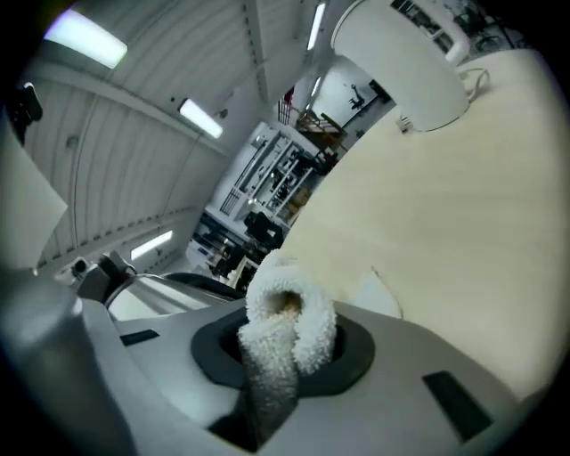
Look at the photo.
closest to lens, pixel <384, 205> or pixel <407, 248> = pixel <407, 248>
pixel <384, 205> / pixel <403, 279> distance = 13 centimeters
pixel <261, 299> or pixel <394, 222> in front = pixel <261, 299>
farther target (pixel <361, 166>, pixel <403, 279>) = pixel <361, 166>
true distance pixel <406, 234> to pixel <394, 222> = 3 centimeters
sensor-to-pixel <406, 234> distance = 13 centimeters
